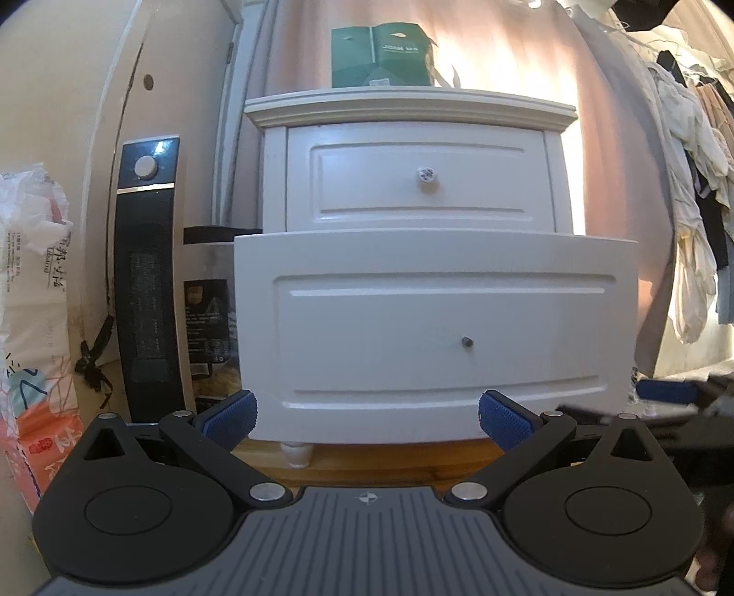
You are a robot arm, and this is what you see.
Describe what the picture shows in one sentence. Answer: A gripper with dark jaws and blue-tipped pads faces a white piece of furniture with paneled drawers and a green package on top, in a room with a pinkish curtain, hanging clothes and a printed plastic bag.
ok so the white nightstand @ (408, 107) and the surface at (419, 298), which one is further away from the camera in this shot Answer: The white nightstand @ (408, 107)
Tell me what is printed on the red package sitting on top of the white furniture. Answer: The package on top is green, not red.
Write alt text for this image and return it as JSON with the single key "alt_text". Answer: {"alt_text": "View from a gripper with dark jaws facing a white two-drawer cabinet, with clothes hanging on the right and a printed bag on the left."}
Report the depth value at the surface at (313, 184). Answer: Roughly 458 millimetres
